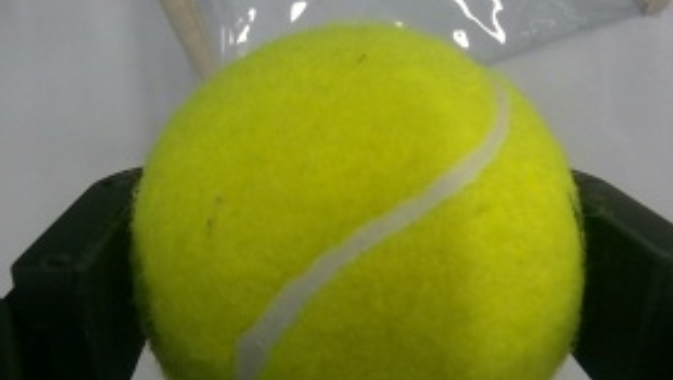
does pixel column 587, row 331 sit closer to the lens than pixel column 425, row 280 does no
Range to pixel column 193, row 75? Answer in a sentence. That's 30.1 cm.
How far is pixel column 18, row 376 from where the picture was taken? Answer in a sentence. The camera is 5.9 cm from pixel column 18, row 376.
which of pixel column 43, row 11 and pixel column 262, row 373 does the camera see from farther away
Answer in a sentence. Pixel column 43, row 11 is farther.
